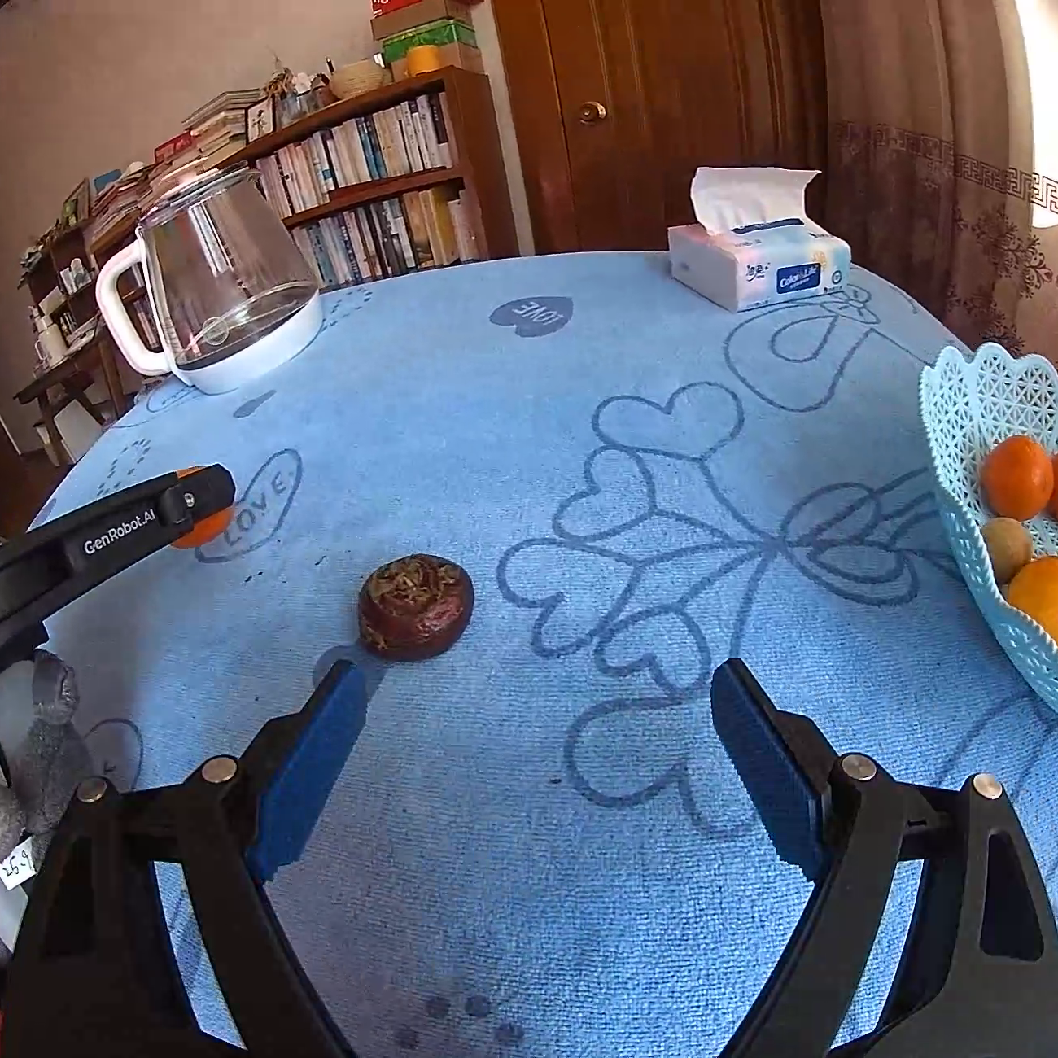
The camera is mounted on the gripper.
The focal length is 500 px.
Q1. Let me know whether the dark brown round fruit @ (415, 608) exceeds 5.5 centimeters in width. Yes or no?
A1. No

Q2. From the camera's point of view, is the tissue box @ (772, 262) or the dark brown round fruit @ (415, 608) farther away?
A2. The tissue box

